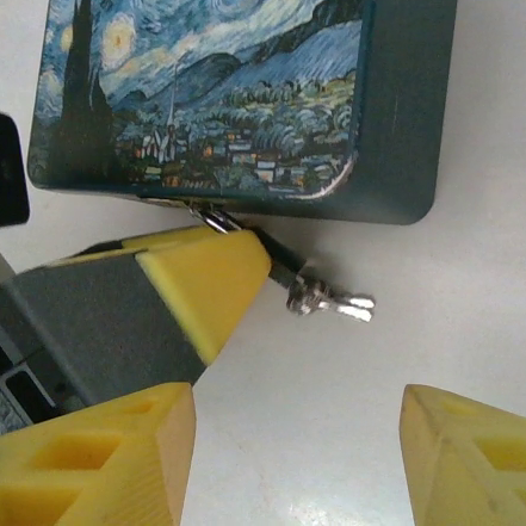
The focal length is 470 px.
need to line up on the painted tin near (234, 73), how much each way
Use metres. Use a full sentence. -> For a straight-on approach to the painted tin, shift the end effector 0.02 metres left and 0.05 metres up.
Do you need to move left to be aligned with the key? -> no
